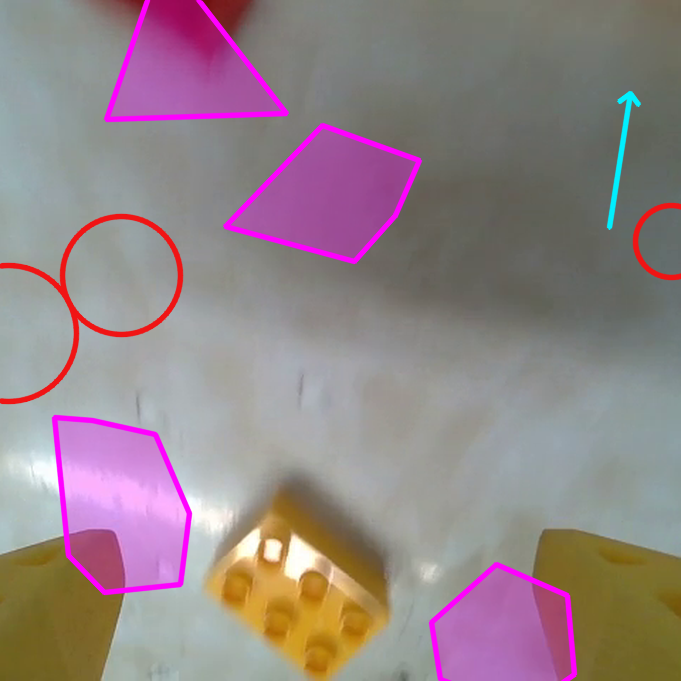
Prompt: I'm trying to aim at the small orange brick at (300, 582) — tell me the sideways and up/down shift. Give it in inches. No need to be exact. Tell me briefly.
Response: Move 0 in to the left and 2 in down.

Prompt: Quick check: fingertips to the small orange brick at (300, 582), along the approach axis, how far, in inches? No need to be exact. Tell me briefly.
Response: About 2 in along the axis.

